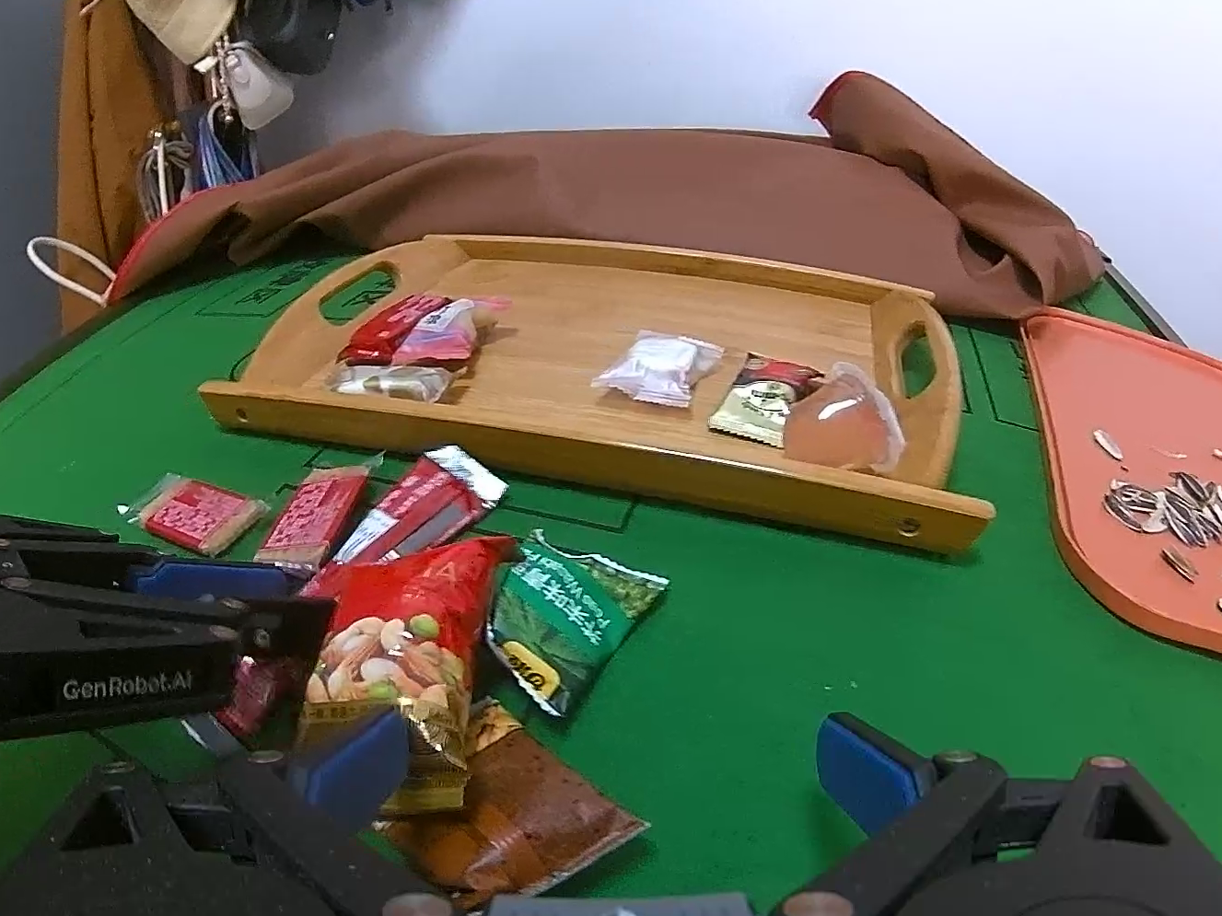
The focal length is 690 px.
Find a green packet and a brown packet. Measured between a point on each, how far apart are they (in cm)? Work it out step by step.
Green packet: at (564, 612), depth ≈ 20.6 cm
Brown packet: at (534, 824), depth ≈ 15.2 cm
Gap in the image plane ≈ 4.6 cm
Depth gap = 20.6 - 15.2 = 5.4 cm
Distance = √(gap in the image plane² + depth gap²) = √(4.6² + 5.4²) = 7.1 cm
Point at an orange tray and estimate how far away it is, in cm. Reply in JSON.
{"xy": [1158, 396], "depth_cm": 36.2}
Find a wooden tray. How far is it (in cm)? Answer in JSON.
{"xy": [288, 400], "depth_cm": 29.4}
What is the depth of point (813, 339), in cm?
37.6
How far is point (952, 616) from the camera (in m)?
0.229
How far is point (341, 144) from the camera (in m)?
0.565
